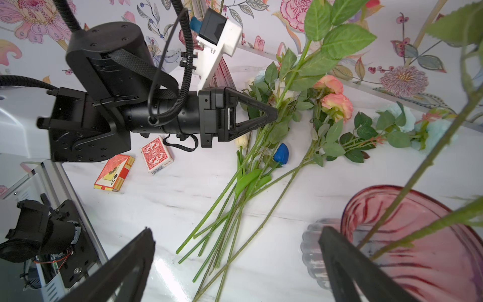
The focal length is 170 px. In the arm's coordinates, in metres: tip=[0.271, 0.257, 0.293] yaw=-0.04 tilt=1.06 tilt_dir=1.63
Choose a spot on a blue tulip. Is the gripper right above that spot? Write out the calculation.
Blue tulip: pixel (280, 157)
Spot straight below the gripper: (260, 258)
Gap right in the image ≈ 0.061 m
Gap up in the image ≈ 0.183 m
Image right, in the arm's axes = (cos(yaw), sin(yaw)) = (cos(-0.04), sin(-0.04)) = (0.999, -0.040)
Image up, in the arm's axes = (-sin(yaw), cos(yaw)) = (0.040, 0.999)
Move = gap right × image right + gap up × image up = 0.061 × (0.999, -0.040) + 0.183 × (0.040, 0.999) = (0.068, 0.180) m
New position = tip + move = (0.271, 0.257) + (0.068, 0.180) = (0.339, 0.437) m
Distance to move = √(0.068² + 0.180²) = 0.192 m
Lined up (within 0.02 m)? 0.192 ≥ 0.02, so no
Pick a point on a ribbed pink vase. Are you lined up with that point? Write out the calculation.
Ribbed pink vase: pixel (436, 268)
Spot straight below the gripper: (260, 258)
Gap right in the image ≈ 0.157 m
Gap up in the image ≈ -0.012 m
Image right, in the arm's axes = (cos(yaw), sin(yaw)) = (cos(-0.04), sin(-0.04)) = (0.999, -0.040)
Image up, in the arm's axes = (-sin(yaw), cos(yaw)) = (0.040, 0.999)
Move = gap right × image right + gap up × image up = 0.157 × (0.999, -0.040) + (-0.012) × (0.040, 0.999) = (0.156, -0.018) m
New position = tip + move = (0.271, 0.257) + (0.156, -0.018) = (0.427, 0.239) m
Distance to move = √(0.156² + (-0.018)²) = 0.157 m
Lined up (within 0.02 m)? 0.157 ≥ 0.02, so no
